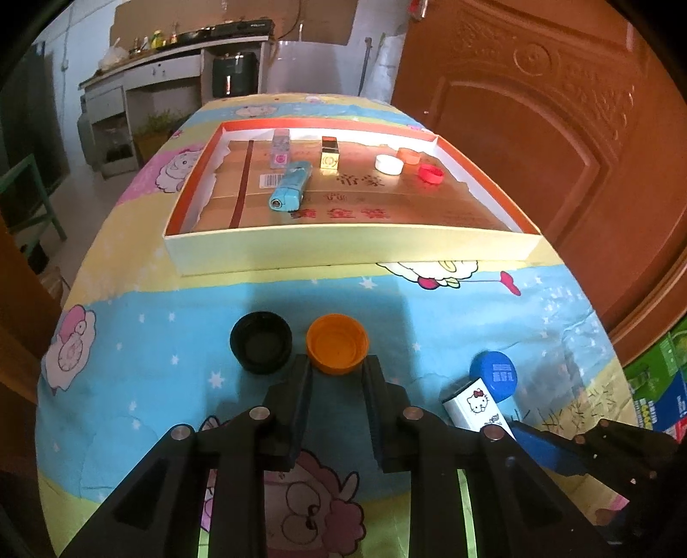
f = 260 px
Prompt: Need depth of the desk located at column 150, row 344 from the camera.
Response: Its depth is about 117 mm.

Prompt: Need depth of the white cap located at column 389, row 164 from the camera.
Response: Its depth is about 256 mm.

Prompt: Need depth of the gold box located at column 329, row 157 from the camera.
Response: Its depth is about 242 mm.

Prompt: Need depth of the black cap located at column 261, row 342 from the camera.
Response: Its depth is about 124 mm.

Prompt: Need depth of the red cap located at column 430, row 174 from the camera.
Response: Its depth is about 260 mm.

